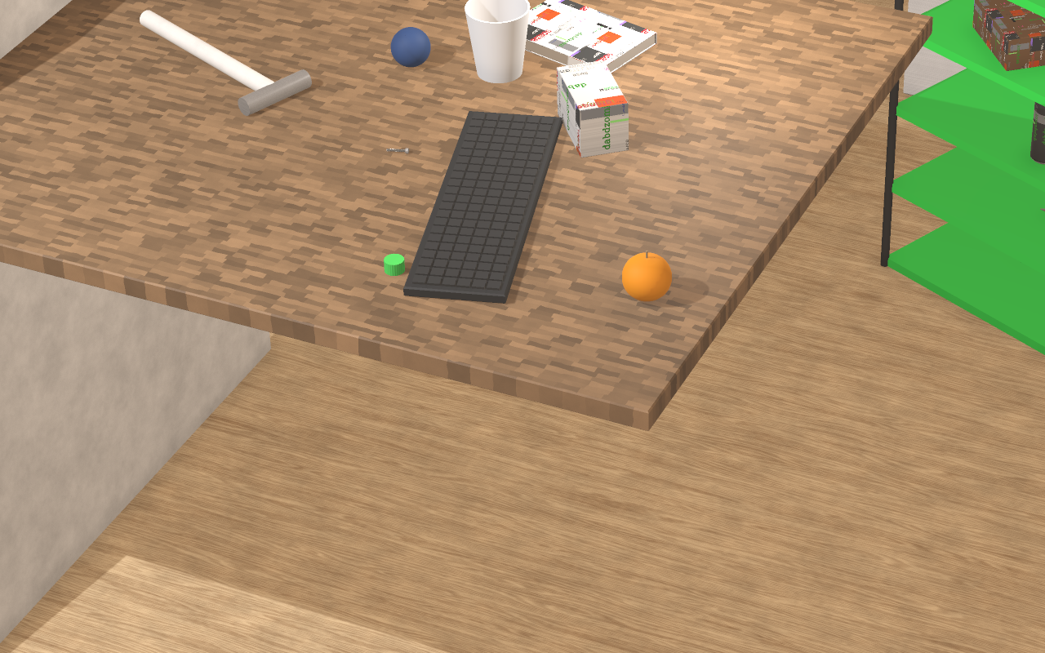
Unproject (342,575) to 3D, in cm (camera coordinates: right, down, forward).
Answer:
(-28.9, 40.1, 459.3)

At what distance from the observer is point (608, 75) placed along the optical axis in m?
3.873

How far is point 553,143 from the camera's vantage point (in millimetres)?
3850

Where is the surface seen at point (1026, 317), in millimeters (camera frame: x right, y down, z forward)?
(898, -15, 5097)

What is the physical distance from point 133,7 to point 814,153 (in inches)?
41.94

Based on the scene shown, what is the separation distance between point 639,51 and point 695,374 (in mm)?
1070

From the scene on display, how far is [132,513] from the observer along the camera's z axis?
4.739m

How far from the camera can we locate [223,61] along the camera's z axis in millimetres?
4035

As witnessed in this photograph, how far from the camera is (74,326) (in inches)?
175.89

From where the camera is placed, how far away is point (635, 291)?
3.535 m

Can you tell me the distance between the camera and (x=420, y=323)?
353.6cm

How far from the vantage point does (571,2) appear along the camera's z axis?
163.71 inches

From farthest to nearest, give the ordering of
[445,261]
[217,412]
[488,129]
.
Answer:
[217,412] > [488,129] > [445,261]

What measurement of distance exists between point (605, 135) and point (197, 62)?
0.639m

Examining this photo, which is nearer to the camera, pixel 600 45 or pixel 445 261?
pixel 445 261

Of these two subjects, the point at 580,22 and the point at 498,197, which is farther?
the point at 580,22

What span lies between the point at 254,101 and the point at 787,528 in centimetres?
125.0
